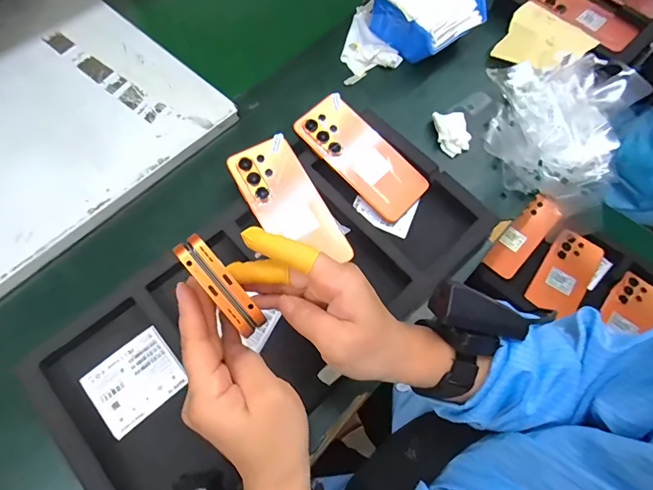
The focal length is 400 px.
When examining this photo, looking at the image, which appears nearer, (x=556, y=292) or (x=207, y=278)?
(x=207, y=278)

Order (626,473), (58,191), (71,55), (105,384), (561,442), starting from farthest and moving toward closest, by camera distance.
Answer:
1. (71,55)
2. (58,191)
3. (105,384)
4. (561,442)
5. (626,473)

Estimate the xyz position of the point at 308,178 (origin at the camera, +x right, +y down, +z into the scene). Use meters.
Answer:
(-0.022, -0.078, 0.471)

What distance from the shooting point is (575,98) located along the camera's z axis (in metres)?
0.551

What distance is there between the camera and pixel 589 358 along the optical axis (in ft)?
1.026

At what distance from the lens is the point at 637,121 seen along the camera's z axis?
0.794m

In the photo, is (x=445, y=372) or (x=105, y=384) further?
(x=105, y=384)

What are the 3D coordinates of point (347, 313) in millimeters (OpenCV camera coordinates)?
(14, 47, 279)

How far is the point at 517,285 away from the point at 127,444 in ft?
1.960

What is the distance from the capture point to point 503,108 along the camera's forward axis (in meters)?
0.583

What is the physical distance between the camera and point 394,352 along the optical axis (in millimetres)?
290

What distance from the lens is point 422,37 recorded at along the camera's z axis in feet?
1.822

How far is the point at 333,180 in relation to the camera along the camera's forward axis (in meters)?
0.478

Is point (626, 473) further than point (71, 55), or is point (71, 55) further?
point (71, 55)

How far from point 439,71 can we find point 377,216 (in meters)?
0.275

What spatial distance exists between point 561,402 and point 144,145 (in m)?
0.506

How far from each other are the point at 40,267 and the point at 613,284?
0.823m

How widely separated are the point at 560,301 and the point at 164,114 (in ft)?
2.224

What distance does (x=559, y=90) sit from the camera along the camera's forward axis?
21.47 inches

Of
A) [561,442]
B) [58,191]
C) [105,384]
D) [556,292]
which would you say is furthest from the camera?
[556,292]

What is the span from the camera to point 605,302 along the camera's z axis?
27.24 inches

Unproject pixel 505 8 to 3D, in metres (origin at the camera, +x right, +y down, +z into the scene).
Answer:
(0.272, -0.362, 0.629)

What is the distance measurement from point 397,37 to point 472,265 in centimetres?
35.8
